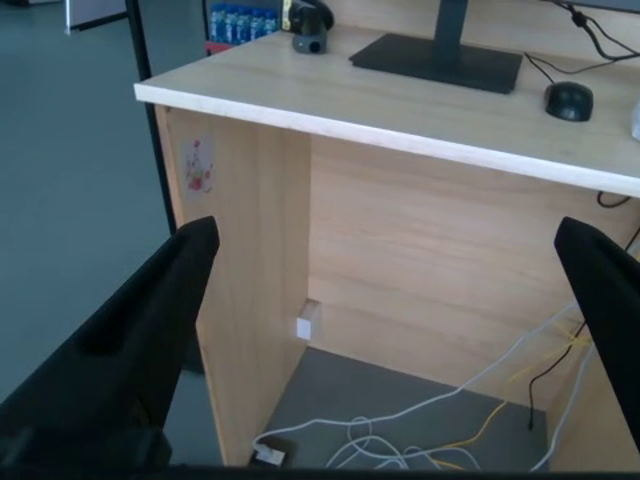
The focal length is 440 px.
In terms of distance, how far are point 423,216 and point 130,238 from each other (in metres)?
1.273

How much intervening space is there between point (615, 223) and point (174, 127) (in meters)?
0.843

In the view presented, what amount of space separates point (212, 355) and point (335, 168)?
47.6 cm

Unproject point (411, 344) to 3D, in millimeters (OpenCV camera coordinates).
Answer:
(260, 301, 1238)

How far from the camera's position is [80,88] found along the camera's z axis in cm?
277.2

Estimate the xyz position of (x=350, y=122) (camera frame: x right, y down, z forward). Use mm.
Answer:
(30, -117, 441)

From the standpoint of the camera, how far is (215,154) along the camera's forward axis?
2.135 feet

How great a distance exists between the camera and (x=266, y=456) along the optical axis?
111.2 centimetres

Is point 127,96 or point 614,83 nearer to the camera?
point 614,83

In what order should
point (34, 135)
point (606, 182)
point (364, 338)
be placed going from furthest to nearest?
point (34, 135)
point (364, 338)
point (606, 182)

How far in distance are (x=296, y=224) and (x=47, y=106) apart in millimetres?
2283

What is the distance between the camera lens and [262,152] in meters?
0.783

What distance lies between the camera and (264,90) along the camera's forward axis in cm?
50.9

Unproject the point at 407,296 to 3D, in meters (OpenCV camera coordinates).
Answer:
(0.230, 0.151, 1.147)

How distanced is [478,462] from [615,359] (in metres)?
1.186

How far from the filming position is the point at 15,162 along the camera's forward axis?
7.272 ft

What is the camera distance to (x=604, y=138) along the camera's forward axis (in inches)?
17.68

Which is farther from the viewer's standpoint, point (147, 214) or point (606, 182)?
point (147, 214)

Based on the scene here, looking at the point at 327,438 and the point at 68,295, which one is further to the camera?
the point at 68,295

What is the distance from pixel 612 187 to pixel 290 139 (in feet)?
2.012

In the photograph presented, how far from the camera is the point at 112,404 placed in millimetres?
75

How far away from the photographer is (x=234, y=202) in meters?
0.736

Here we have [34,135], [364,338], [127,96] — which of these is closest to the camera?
[364,338]
